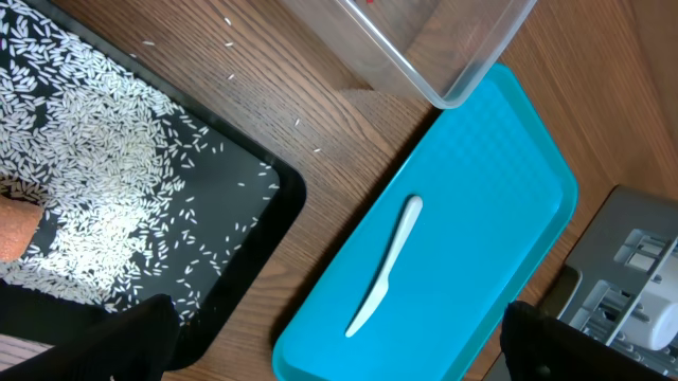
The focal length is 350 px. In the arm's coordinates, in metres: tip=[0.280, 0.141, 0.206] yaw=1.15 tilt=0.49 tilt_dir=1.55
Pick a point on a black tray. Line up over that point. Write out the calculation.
Black tray: at (46, 319)
Going straight down, the gripper lands at: (222, 168)
Error right in the image ≈ -0.127 m
Error up in the image ≈ -0.092 m
Image right, in the arm's axes = (cos(yaw), sin(yaw)) = (cos(1.15), sin(1.15)) = (0.408, 0.913)
Image up, in the arm's axes = (-sin(yaw), cos(yaw)) = (-0.913, 0.408)
Move = error right * image right + error up * image up = -0.127 * (0.408, 0.913) + (-0.092) * (-0.913, 0.408) = (0.032, -0.153) m
Target = tip + move = (0.280, 0.141) + (0.032, -0.153) = (0.312, -0.012) m
Distance to move = sqrt(0.032^2 + (-0.153)^2) = 0.156 m
Lined up to begin with (within 0.02 m)? 0.156 >= 0.02, so no
